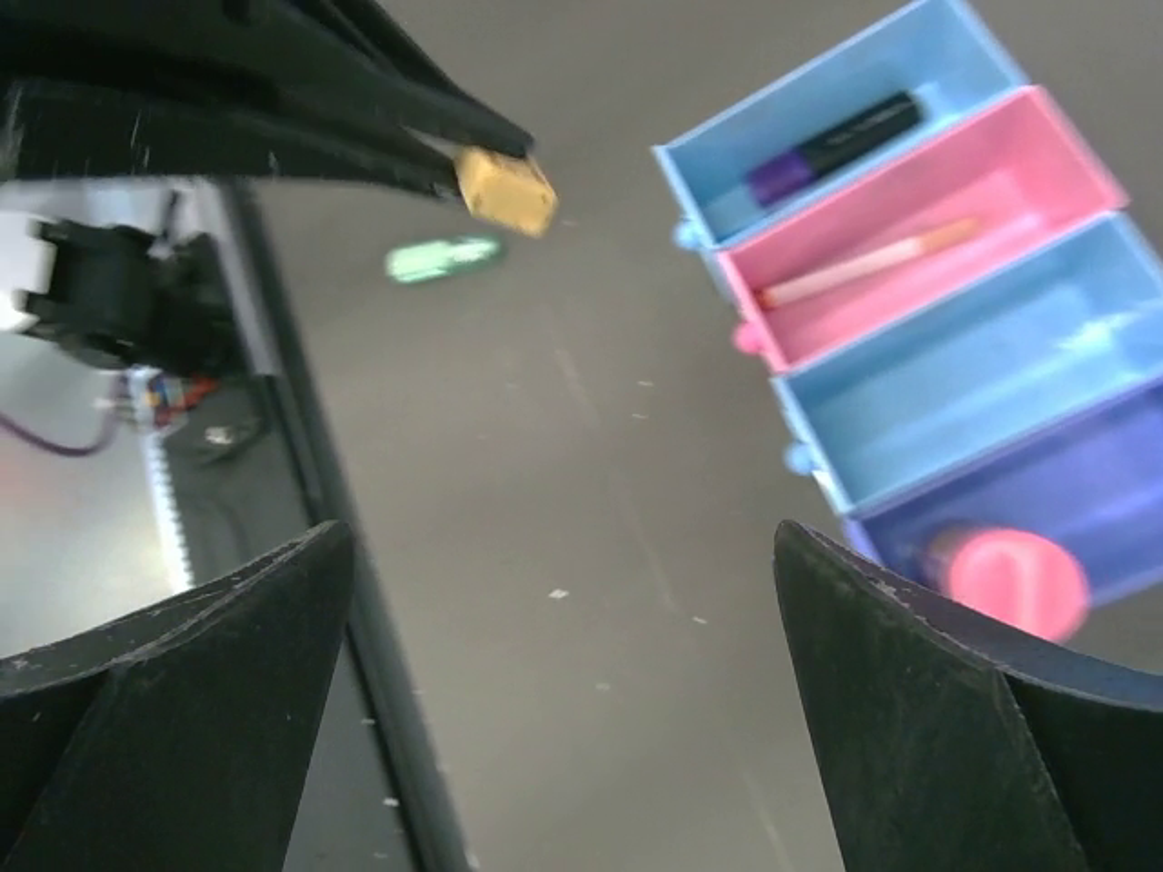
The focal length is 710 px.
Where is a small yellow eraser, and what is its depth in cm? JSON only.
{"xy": [506, 191], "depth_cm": 18.5}
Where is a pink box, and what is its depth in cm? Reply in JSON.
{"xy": [1014, 168], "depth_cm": 38.9}
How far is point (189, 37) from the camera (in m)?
0.145
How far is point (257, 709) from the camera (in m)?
0.103
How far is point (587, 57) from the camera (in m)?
0.513
